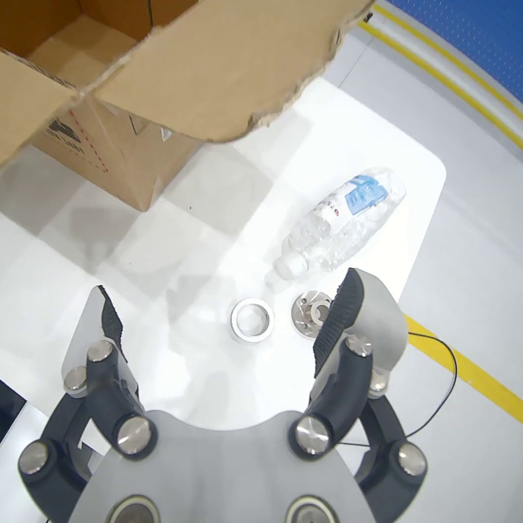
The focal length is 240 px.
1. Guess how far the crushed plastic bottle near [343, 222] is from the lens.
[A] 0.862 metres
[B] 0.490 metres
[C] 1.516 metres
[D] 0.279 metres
[D]
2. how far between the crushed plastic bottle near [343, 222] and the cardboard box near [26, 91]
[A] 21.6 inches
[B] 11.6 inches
[B]
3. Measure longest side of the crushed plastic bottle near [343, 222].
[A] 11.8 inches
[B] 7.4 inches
[B]
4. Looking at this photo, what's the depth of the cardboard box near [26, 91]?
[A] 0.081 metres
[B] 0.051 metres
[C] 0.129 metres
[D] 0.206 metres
[C]
